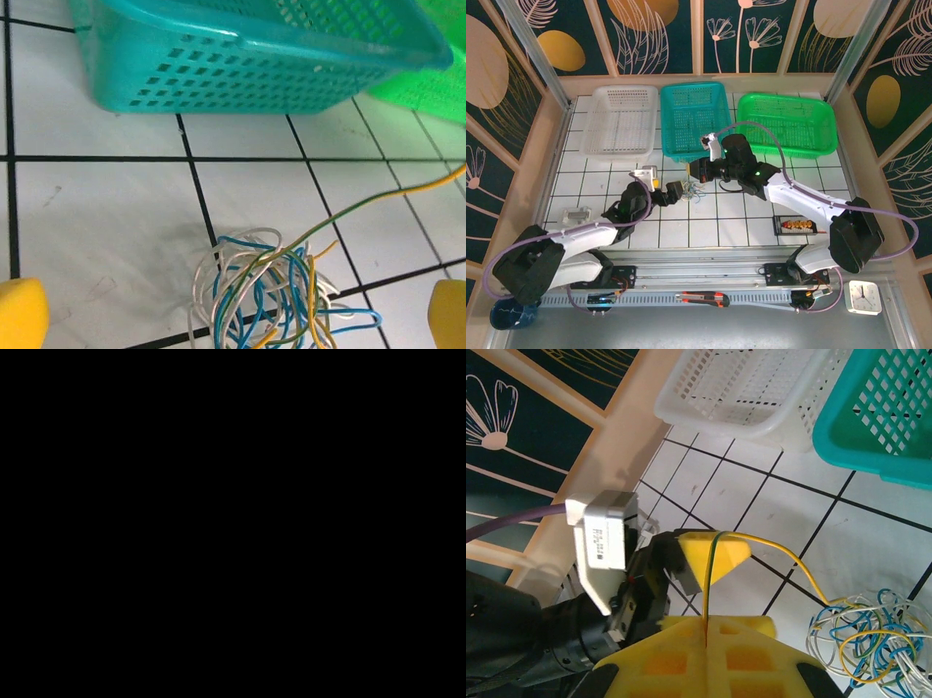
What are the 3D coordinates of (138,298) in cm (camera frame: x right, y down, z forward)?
(-4.5, 5.9, 18.7)

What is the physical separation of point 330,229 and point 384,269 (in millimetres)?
51

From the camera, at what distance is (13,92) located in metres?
0.209

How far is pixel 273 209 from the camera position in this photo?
0.257 meters

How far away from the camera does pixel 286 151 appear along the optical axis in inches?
11.55

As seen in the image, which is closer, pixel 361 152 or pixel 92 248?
pixel 92 248

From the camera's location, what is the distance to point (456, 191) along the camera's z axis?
1.275 feet

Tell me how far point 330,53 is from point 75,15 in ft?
0.546

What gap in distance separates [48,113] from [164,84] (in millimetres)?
68

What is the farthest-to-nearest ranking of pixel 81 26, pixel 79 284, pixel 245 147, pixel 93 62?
pixel 245 147 → pixel 81 26 → pixel 93 62 → pixel 79 284

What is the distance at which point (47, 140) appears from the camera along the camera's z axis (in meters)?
0.204

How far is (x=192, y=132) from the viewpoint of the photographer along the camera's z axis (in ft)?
0.843

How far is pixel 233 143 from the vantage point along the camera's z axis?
0.271m

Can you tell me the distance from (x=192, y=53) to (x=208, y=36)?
38 mm

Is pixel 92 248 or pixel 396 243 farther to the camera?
pixel 396 243

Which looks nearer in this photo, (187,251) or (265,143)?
(187,251)

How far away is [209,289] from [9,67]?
0.167 metres

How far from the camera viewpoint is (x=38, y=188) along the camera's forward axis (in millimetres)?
189

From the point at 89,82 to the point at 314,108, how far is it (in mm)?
170

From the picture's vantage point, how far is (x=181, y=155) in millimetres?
243

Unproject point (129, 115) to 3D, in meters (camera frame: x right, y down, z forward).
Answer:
(-0.064, -0.037, 0.239)

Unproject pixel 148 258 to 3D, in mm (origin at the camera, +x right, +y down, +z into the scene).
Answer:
(-43, 43, 198)

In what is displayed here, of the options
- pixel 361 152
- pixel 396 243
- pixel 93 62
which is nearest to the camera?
pixel 93 62
